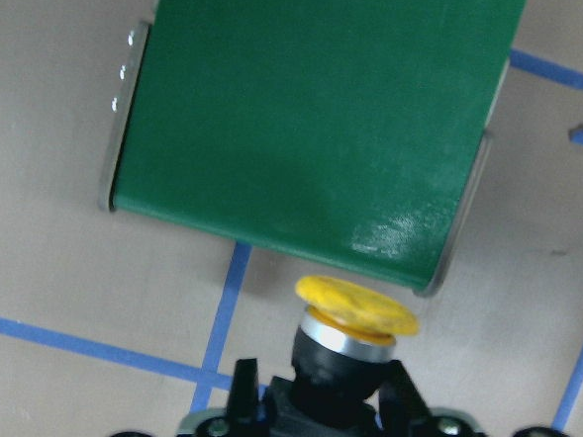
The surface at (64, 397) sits 284 mm from the camera.
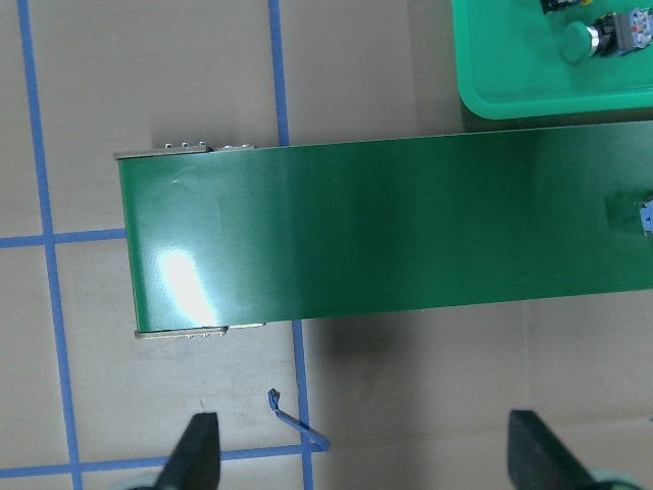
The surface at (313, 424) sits 500 mm from the camera.
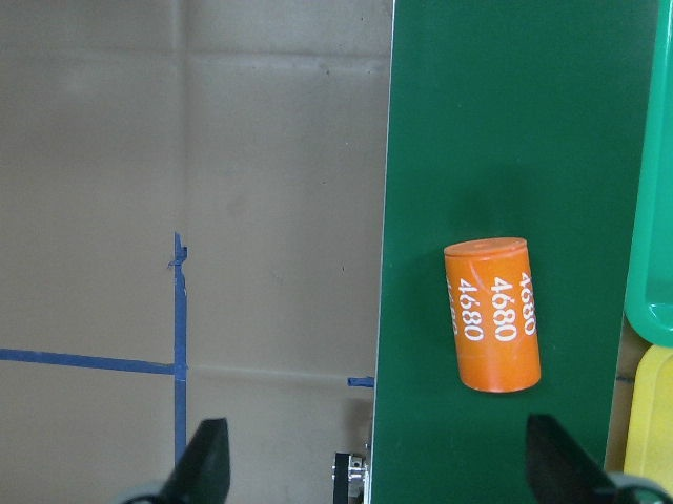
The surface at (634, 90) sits 278 mm from the camera.
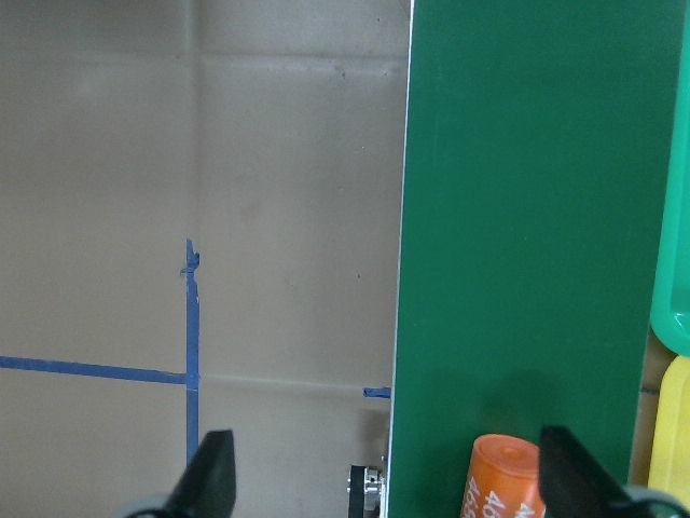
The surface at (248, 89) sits 368 mm from the camera.
